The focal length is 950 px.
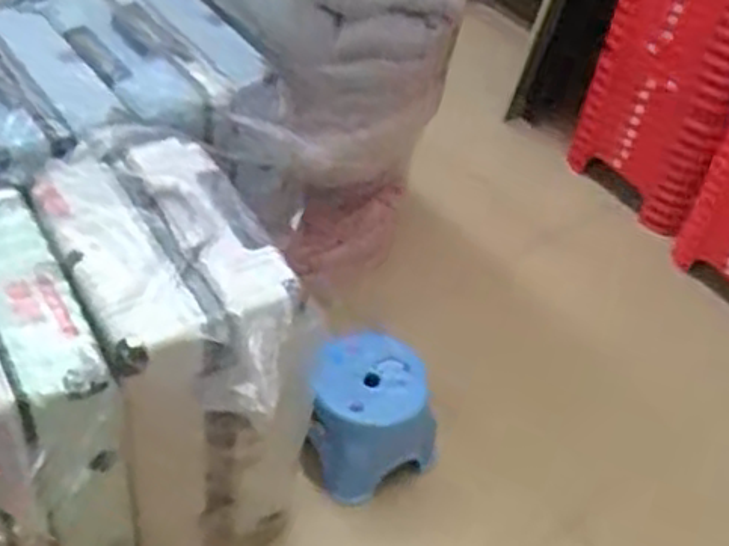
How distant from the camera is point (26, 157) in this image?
1.441m

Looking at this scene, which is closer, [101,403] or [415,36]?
[101,403]

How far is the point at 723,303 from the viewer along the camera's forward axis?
7.780 ft

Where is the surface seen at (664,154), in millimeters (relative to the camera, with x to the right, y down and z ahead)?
(795, -314, 2538)

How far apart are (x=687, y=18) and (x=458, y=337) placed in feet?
3.196

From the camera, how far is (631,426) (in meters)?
2.227

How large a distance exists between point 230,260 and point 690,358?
1.385m

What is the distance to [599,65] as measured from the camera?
2.667 metres

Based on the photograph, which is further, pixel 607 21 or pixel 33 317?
pixel 607 21

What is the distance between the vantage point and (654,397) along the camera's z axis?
227.2 centimetres

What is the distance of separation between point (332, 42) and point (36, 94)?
540 mm

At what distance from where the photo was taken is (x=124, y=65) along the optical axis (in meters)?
1.627

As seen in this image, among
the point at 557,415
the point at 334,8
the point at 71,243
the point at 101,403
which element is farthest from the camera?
the point at 557,415

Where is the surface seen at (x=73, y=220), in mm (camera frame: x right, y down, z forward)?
(-423, -76, 1365)

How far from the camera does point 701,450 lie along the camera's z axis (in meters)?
2.152

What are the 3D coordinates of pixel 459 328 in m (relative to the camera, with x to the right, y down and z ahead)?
(0.252, 0.146, 2.523)

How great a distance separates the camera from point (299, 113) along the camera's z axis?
1.796m

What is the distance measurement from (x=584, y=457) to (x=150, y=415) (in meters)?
1.078

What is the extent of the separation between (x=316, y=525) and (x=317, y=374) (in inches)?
11.40

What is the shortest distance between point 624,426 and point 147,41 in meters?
1.364

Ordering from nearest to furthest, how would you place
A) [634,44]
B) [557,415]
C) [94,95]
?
1. [94,95]
2. [557,415]
3. [634,44]

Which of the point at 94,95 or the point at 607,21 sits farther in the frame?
the point at 607,21

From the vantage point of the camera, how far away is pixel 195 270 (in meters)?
1.297
